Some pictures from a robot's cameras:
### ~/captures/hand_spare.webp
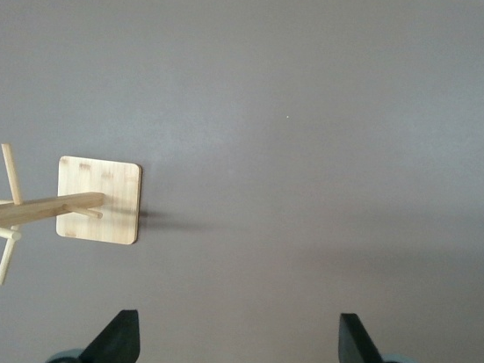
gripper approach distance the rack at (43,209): 0.318 meters
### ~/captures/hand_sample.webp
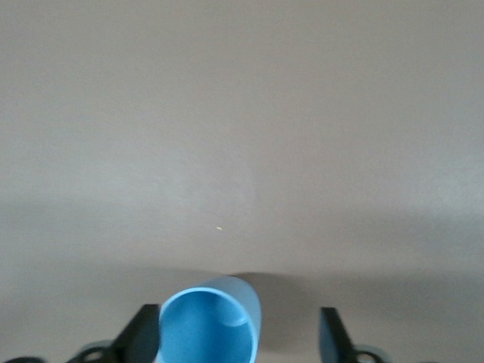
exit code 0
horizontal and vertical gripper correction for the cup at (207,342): 0.039 meters left, 0.079 meters down
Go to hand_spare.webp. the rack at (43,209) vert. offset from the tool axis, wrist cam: 0.025 meters up
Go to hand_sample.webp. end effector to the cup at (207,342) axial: 0.142 meters
